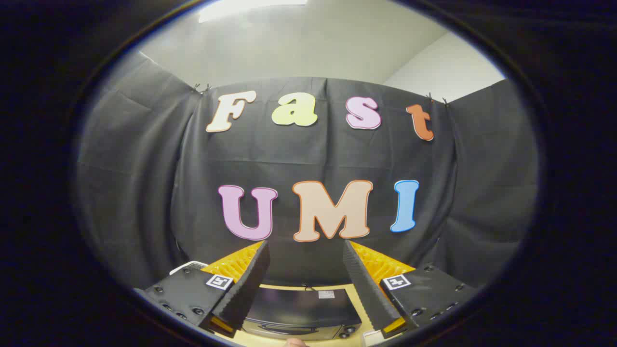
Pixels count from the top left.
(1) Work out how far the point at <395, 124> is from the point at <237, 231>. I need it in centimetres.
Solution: approximately 100.9 cm
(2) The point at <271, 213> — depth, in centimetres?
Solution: approximately 65.1 cm
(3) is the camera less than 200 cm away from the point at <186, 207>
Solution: yes
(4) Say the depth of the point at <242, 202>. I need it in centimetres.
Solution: approximately 65.3 cm
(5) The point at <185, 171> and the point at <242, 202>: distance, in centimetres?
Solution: approximately 39.9 cm
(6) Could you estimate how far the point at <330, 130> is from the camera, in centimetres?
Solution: approximately 69.4 cm
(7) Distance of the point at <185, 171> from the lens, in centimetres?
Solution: approximately 64.6 cm
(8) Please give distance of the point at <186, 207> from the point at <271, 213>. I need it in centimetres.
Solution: approximately 49.4 cm
